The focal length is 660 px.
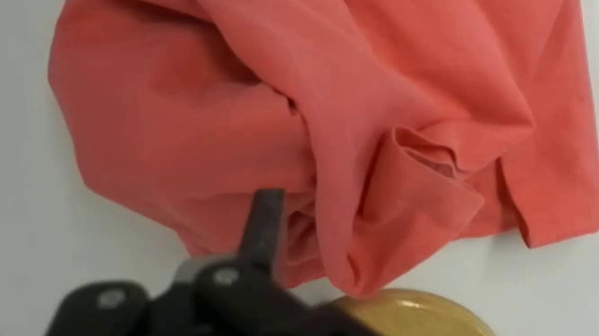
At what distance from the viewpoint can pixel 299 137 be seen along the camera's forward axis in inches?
9.84

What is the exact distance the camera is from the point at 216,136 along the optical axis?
0.823 ft

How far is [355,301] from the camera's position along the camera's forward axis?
0.411m

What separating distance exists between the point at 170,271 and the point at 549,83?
0.256 meters

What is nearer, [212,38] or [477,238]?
[212,38]

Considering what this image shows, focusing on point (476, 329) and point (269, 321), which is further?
point (476, 329)

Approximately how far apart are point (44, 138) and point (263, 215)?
0.956 feet

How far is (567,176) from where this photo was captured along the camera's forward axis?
35.9cm

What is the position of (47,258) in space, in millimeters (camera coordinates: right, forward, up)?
(-158, 427, -57)

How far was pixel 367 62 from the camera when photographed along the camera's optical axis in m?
0.270

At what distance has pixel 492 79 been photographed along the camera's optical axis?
31.3 cm

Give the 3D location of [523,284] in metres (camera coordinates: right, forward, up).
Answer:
(0.143, 0.417, -0.074)

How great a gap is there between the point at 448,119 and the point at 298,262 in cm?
10.0

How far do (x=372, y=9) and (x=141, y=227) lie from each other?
0.207 metres

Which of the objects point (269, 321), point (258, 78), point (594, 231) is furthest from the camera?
point (594, 231)

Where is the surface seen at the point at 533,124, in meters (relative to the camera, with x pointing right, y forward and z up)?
(0.117, 0.324, 0.022)

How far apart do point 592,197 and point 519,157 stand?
4.7 centimetres

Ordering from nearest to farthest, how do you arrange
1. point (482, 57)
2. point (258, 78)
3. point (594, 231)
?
point (258, 78), point (482, 57), point (594, 231)

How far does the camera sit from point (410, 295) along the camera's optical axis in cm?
41.3

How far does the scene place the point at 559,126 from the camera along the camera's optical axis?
35.2 centimetres

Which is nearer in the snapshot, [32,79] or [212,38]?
[212,38]

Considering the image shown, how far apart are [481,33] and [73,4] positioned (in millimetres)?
187

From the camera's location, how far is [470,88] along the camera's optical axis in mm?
313
